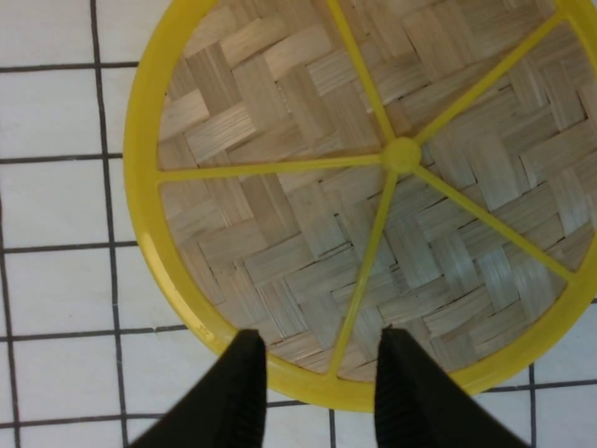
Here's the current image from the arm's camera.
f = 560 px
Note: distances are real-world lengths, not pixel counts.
The Euclidean distance from the point at (126, 82) to the point at (482, 363) measures 0.194 m.
The point at (347, 247) sits 0.224 m from the camera.
The real-world distance between the point at (185, 408) and the point at (548, 155) is approximately 0.197 m.
